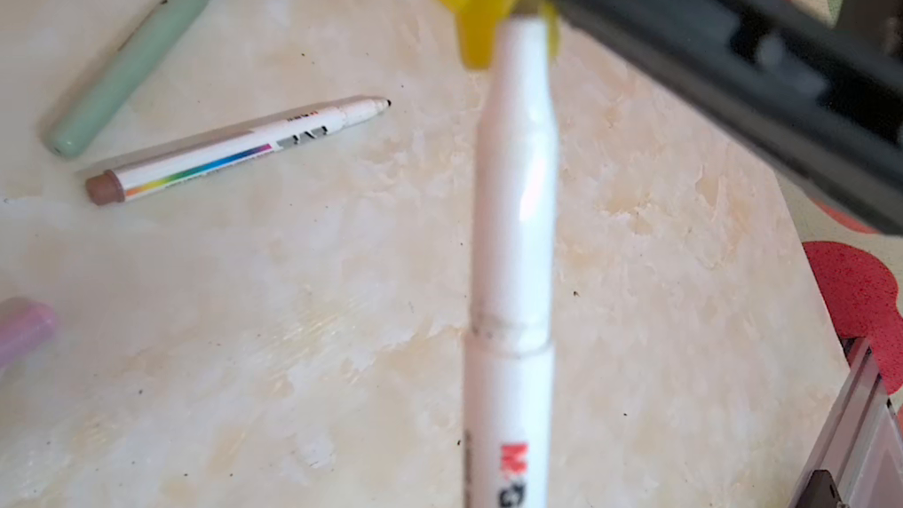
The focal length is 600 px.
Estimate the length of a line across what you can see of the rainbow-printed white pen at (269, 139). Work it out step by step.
Physical size ≈ 12.9 cm
Edges: (88, 194), (391, 103)
Size in pixels = sqrt((391 - 88)^2 + (194 - 103)^2) = 316 px
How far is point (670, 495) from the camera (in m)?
0.367
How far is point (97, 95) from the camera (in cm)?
19.9
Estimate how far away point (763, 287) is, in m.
0.509
